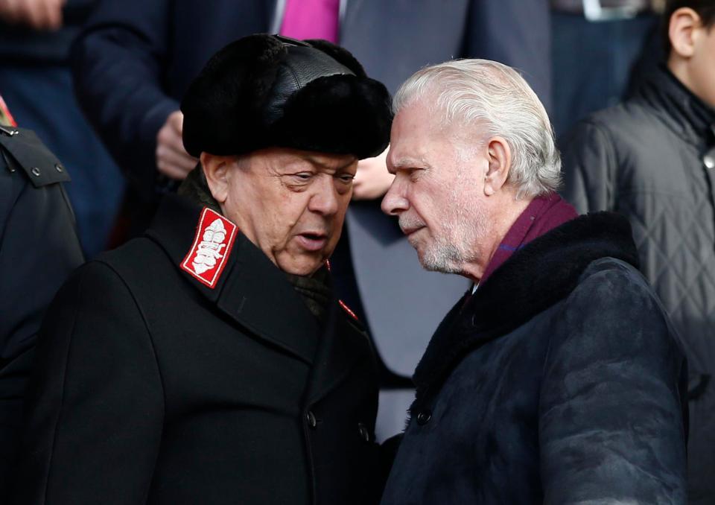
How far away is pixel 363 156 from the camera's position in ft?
18.3

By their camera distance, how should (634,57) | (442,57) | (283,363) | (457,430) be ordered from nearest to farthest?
(457,430), (283,363), (442,57), (634,57)

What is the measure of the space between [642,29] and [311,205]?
15.0ft

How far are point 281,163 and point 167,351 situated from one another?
661 mm

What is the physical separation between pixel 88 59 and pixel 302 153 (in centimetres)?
199

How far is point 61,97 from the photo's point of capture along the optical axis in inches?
329

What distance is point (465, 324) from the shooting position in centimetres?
465

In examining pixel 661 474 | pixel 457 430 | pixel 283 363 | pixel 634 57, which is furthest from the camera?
pixel 634 57

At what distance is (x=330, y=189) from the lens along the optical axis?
18.0ft

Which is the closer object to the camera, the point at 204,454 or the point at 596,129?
the point at 204,454

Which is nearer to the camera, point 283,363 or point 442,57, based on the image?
point 283,363

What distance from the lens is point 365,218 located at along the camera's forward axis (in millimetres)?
6699

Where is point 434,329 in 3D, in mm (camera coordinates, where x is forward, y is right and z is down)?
(6629, 205, 205)

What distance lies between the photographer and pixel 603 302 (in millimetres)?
4039

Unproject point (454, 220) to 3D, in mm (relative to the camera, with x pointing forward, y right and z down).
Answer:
(4934, 192, -64)

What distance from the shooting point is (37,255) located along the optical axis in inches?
214

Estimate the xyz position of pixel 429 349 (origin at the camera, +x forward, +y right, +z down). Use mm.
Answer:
(4914, 141, 191)

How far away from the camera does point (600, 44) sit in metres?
9.88

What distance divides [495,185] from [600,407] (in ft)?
3.61

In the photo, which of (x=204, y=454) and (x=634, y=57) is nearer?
(x=204, y=454)

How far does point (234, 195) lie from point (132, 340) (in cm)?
74

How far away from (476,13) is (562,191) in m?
0.56

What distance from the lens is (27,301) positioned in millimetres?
5352
